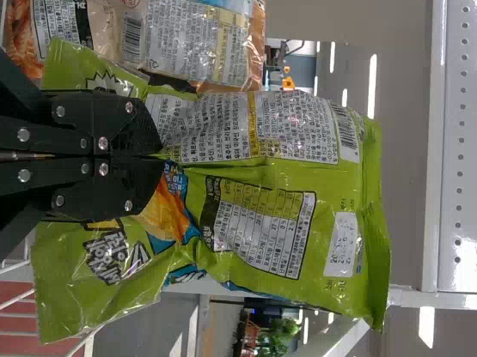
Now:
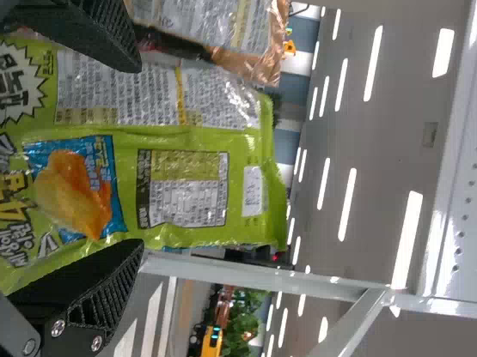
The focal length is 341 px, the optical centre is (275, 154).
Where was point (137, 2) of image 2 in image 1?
[126, 48]
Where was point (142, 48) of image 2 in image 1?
hidden
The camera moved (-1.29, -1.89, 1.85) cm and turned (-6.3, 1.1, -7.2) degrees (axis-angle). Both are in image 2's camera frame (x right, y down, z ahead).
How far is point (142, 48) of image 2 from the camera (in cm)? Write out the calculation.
Same point in image 1: hidden, so can't triangulate
Estimated depth ≈ 26.8 cm
